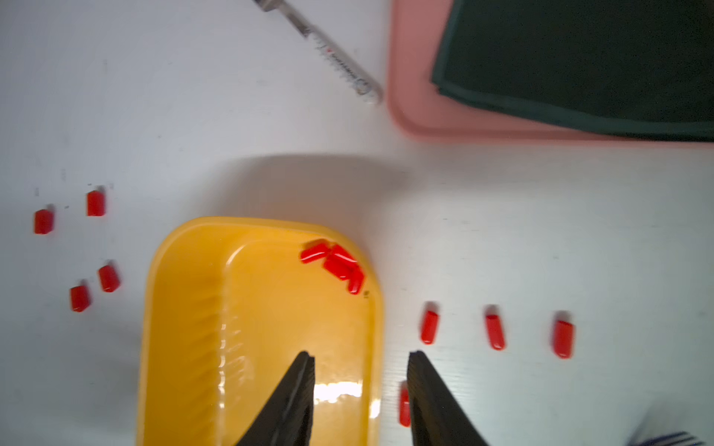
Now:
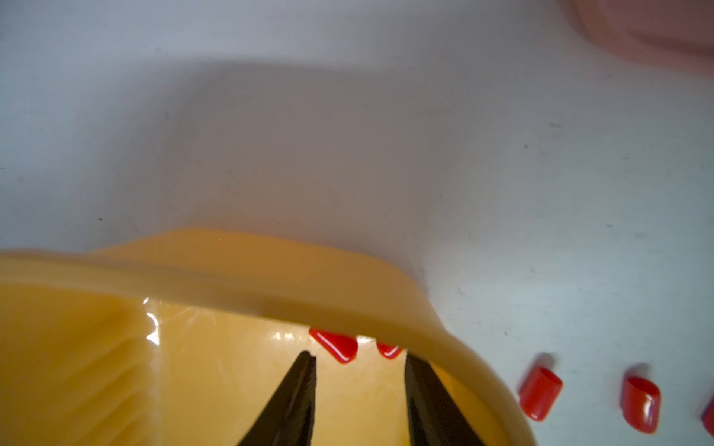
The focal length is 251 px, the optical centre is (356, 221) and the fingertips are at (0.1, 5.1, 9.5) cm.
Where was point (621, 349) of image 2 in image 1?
[478, 298]
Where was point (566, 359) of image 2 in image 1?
[445, 305]
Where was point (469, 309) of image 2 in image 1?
[386, 274]
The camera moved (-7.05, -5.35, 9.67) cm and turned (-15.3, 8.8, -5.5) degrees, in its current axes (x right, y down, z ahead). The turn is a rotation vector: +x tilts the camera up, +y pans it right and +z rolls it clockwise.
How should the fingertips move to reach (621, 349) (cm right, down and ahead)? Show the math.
In image 1: (478, 298)
Lens distortion: small
Corrected for the turn = (478, 298) rotated by (15.3, -8.8, 5.5) degrees = (425, 235)
Parallax in x = 425 - 621 = -196 px
Pixels from centre = 425 - 356 = 69 px
Depth = (focal length * move right - pixels from centre * move ahead) / parallax = (251 * (-7.05) - 69 * 9.67) / (-196) = (-1769.55 - 667.23) / (-196) = -2436.78 / (-196) = 12.4 cm
Right of the camera ~ 13.2 cm
Down from the camera ~ 6.0 cm
From the fingertips = (right, down, depth) - fingertips = (13.2, 6.0, 12.4) - (0.1, 5.1, 9.5) = (13.1, 0.9, 2.9) cm
Between the fingers? no
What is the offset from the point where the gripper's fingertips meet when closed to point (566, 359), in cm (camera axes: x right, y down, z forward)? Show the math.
In image 1: (445, 305)
Lens distortion: small
Corrected for the turn = (445, 305) rotated by (15.3, -8.8, 5.5) degrees = (395, 239)
Parallax in x = 395 - 566 = -171 px
Pixels from centre = 395 - 356 = 39 px
Depth = (focal length * move right - pixels from centre * move ahead) / parallax = (251 * (-7.05) - 39 * 9.67) / (-171) = (-1769.55 - 377.13) / (-171) = -2146.68 / (-171) = 12.6 cm
Right of the camera ~ 10.6 cm
Down from the camera ~ 6.5 cm
From the fingertips = (right, down, depth) - fingertips = (10.6, 6.5, 12.6) - (0.1, 5.1, 9.5) = (10.5, 1.4, 3.1) cm
Between the fingers? no
